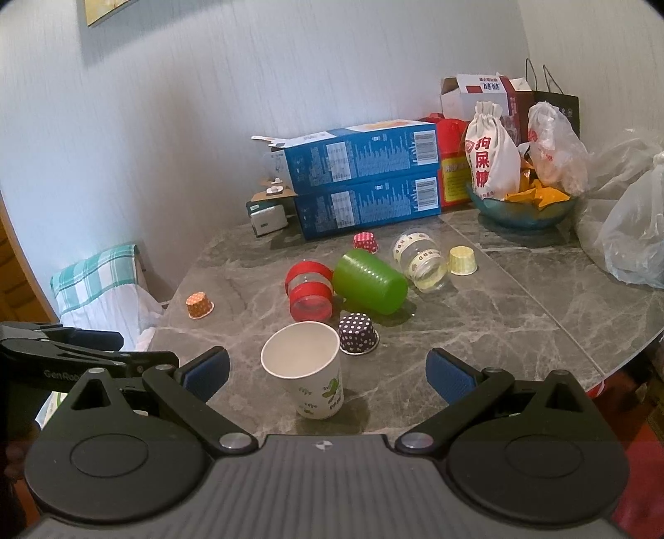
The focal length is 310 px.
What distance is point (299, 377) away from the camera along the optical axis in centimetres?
23.3

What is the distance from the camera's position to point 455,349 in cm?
31.5

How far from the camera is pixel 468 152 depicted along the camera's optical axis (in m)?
0.510

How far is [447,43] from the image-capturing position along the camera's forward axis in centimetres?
66.9

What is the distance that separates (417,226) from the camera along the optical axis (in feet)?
2.012

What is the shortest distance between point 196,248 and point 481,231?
0.787 meters

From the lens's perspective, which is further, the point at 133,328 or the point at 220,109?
the point at 133,328

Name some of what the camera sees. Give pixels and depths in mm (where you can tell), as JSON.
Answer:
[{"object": "paper cup", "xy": [305, 369]}, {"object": "desk", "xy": [519, 307], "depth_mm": 340}]

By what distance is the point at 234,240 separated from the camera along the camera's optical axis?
0.771 meters

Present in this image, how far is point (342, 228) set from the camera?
652mm

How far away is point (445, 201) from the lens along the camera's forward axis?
2.115 feet

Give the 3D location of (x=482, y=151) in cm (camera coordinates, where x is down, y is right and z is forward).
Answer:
(-22.6, 28.3, 47.8)

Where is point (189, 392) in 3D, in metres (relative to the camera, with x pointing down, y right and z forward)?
(0.032, -0.037, 0.074)

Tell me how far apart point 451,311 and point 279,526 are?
37.5 cm

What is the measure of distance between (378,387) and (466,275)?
0.760 ft

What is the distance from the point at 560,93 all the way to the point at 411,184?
0.664 m

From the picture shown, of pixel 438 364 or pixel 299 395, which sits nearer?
pixel 438 364
